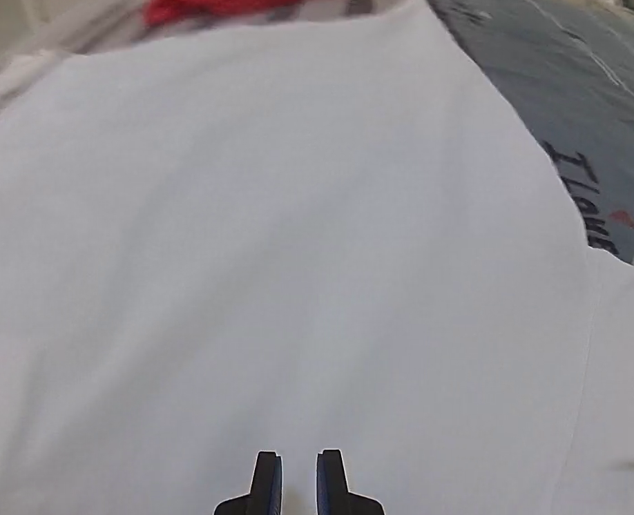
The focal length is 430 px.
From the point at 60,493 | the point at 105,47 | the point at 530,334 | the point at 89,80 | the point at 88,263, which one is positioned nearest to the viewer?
the point at 60,493

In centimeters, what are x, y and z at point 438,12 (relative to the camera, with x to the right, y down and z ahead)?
(17.9, -37.7, 55.0)

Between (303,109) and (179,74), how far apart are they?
168mm

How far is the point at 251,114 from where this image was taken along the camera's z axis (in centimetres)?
32.0

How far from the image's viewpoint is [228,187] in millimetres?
255

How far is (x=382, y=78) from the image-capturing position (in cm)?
35.8

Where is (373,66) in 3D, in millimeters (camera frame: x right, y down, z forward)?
(53, -184, 377)

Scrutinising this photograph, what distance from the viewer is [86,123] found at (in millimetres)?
349

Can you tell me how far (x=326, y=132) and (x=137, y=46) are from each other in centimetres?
38.6

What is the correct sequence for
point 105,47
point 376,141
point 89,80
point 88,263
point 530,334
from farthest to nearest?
1. point 105,47
2. point 89,80
3. point 376,141
4. point 88,263
5. point 530,334

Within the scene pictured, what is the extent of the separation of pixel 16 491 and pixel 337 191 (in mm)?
227

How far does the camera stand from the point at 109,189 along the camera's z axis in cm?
26.7

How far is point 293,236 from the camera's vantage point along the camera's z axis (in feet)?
0.729

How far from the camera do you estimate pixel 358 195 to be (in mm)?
243

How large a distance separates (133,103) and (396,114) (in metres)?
0.237

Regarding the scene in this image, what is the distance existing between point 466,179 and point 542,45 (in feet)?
1.371

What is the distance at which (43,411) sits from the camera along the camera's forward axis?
158 millimetres

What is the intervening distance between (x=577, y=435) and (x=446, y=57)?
1.253 ft

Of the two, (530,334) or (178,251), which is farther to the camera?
(178,251)

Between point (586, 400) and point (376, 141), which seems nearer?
point (586, 400)

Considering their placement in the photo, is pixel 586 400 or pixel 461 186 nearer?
pixel 586 400

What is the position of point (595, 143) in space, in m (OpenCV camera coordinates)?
(0.235, -0.112, 0.305)

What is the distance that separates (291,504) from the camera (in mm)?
132
